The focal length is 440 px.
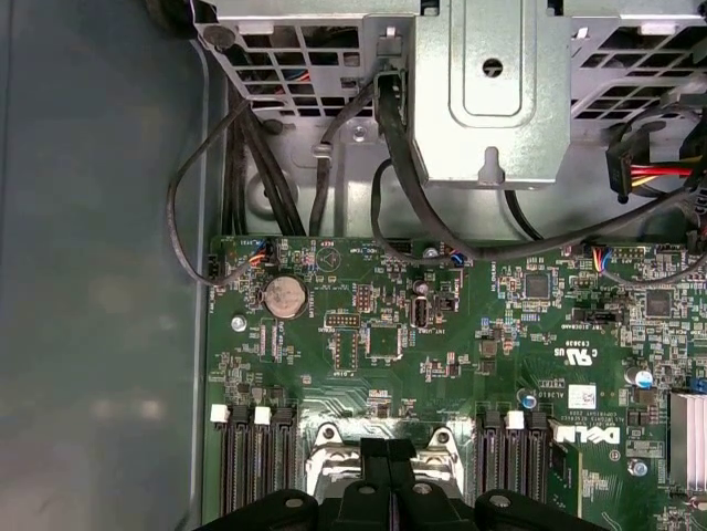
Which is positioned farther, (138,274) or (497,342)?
(497,342)

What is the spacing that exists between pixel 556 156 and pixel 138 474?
18.3 centimetres

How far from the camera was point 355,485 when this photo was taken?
0.11m

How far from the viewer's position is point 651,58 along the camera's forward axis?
0.16 meters

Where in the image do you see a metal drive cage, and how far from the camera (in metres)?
[486, 90], 0.134 metres

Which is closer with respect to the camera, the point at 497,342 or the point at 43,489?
the point at 43,489

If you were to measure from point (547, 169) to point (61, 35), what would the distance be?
0.471 feet

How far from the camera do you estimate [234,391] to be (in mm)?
218

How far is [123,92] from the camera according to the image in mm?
147

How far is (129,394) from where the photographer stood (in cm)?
15.6

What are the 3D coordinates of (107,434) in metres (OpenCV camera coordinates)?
(-0.081, 0.054, 0.143)

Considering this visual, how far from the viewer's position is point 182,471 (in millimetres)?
202

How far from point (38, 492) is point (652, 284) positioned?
242 mm

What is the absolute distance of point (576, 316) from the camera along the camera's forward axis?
0.21 m

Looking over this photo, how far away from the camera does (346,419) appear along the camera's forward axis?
8.45 inches

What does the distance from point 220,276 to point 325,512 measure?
0.466ft

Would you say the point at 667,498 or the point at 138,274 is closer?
the point at 138,274

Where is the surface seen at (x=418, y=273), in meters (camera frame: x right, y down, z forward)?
(0.032, 0.001, 0.216)
